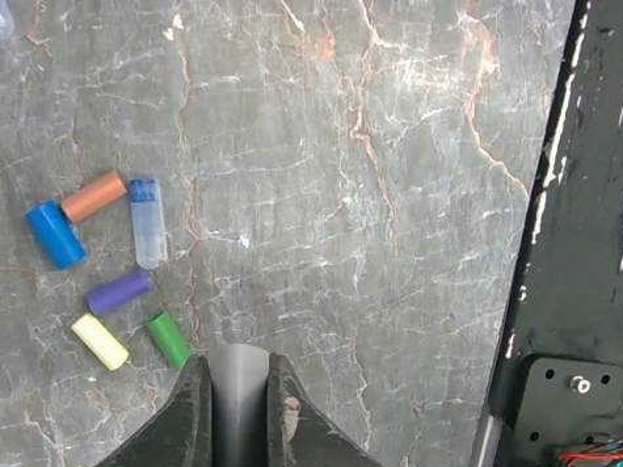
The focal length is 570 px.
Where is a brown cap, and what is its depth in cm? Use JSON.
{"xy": [104, 189], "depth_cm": 26.7}
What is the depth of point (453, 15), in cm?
29.3
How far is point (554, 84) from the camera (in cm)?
31.1
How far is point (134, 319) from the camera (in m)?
0.29
